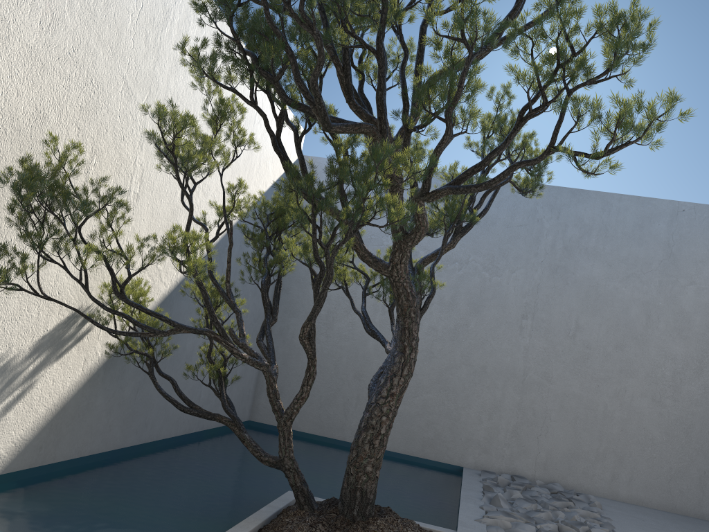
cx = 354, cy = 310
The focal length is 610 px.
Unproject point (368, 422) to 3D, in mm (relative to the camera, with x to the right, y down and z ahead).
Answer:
(67, 528, 2877)

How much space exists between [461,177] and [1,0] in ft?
6.49

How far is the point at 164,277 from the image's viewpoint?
407cm

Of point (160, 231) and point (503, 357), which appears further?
point (503, 357)

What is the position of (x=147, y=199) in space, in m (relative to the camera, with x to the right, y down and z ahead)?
(-1.26, -0.67, 3.71)

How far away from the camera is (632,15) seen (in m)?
2.05

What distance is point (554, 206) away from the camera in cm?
578

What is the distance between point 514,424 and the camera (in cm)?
566

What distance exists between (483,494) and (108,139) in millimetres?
3511

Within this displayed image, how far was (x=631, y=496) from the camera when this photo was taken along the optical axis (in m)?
5.41

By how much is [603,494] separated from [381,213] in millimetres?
4278

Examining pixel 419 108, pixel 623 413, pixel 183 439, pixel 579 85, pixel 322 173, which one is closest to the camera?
pixel 579 85

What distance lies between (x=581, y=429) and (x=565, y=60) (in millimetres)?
4182

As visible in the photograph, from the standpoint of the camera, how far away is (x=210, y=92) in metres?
3.19

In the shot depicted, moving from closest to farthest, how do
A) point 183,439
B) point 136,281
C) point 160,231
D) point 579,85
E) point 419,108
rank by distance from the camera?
point 579,85
point 419,108
point 136,281
point 160,231
point 183,439

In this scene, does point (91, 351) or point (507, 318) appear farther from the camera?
point (507, 318)

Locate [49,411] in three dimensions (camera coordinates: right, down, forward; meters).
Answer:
(-1.58, 0.52, 3.17)

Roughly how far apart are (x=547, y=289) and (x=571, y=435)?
52.9 inches

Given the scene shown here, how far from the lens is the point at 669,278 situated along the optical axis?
5522 millimetres

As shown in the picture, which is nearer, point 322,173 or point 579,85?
point 579,85

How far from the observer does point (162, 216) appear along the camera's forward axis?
3.91 metres

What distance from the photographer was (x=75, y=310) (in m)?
2.47

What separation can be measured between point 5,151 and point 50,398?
126 centimetres
